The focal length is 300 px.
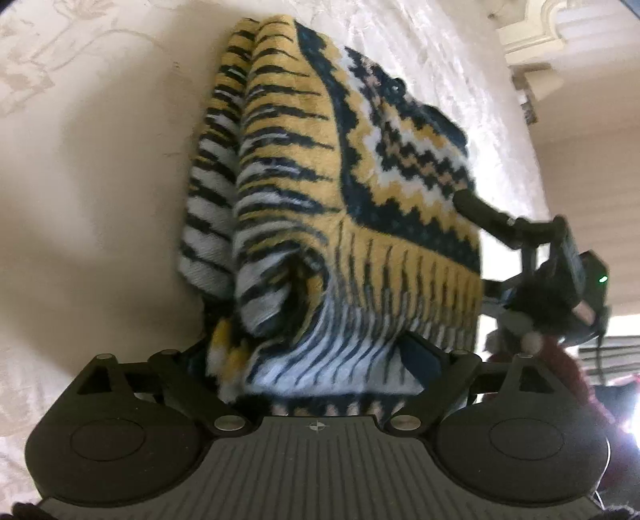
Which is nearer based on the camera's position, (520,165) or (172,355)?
(172,355)

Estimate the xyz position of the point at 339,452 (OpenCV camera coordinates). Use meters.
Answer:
(0.004, 0.037, 0.053)

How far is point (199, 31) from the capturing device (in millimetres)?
101

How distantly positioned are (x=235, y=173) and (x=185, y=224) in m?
0.03

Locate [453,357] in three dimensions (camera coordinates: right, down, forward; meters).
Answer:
(0.048, 0.031, 0.095)

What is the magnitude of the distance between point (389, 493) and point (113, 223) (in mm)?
109

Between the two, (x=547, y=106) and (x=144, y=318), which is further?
(x=547, y=106)

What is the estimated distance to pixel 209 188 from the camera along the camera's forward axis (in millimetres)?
107

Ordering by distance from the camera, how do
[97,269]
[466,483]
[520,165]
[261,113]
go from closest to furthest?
[466,483], [97,269], [261,113], [520,165]

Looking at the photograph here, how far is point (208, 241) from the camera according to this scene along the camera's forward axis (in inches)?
4.15

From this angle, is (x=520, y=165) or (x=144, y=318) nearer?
(x=144, y=318)

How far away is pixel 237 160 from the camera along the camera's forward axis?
4.42 inches

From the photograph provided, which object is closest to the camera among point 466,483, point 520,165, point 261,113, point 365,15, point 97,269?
point 466,483

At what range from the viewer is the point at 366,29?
8.27 inches

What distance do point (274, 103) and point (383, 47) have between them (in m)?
0.21

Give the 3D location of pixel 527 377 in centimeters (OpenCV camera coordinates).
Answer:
(6.8, 3.5, 7.4)

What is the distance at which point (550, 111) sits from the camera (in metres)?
1.34

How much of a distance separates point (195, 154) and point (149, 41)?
2.42 inches

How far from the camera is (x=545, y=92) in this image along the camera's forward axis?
3.720ft

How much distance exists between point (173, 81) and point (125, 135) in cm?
3.3

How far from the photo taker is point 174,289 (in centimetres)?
10.0

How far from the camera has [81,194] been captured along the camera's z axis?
0.07m
